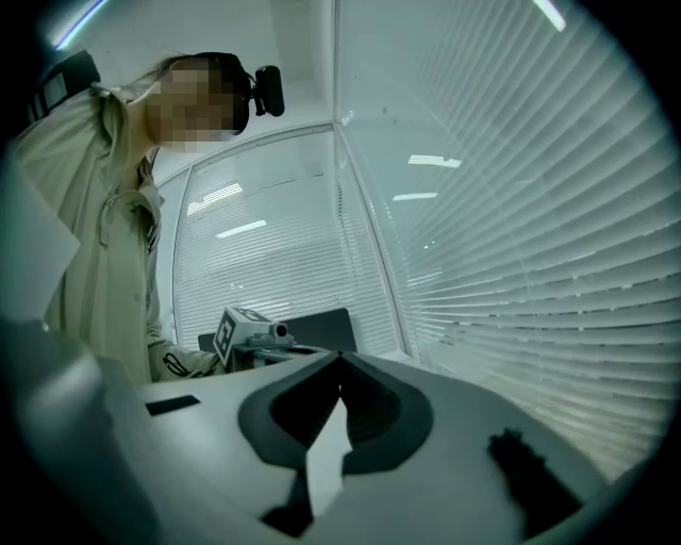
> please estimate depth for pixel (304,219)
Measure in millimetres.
about 864 millimetres
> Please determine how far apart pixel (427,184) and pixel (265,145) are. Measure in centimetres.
about 131.4 centimetres
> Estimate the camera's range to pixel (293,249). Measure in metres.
about 0.825 metres
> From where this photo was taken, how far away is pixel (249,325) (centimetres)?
about 18.2 centimetres
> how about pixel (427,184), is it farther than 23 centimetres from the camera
yep
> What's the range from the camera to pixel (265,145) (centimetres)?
about 101.8 centimetres
